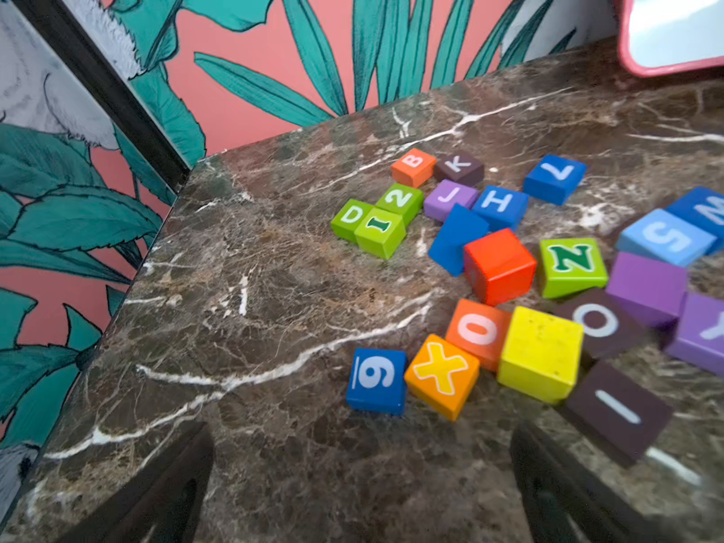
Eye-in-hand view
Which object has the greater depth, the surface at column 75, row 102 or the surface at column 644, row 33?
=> Looks like the surface at column 75, row 102.
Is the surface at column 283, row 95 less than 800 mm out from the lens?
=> Yes
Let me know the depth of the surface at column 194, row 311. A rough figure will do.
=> 257 mm or so.
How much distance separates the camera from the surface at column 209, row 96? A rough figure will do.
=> I'd estimate 402 mm.
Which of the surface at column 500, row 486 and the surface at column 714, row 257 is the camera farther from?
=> The surface at column 714, row 257, it's more distant.
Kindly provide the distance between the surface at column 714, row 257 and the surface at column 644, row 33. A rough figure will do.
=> 179 mm or so.
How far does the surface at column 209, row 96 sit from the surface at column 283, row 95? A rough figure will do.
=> 98 mm
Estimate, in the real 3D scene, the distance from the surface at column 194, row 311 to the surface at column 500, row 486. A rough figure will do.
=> That's roughly 243 mm.
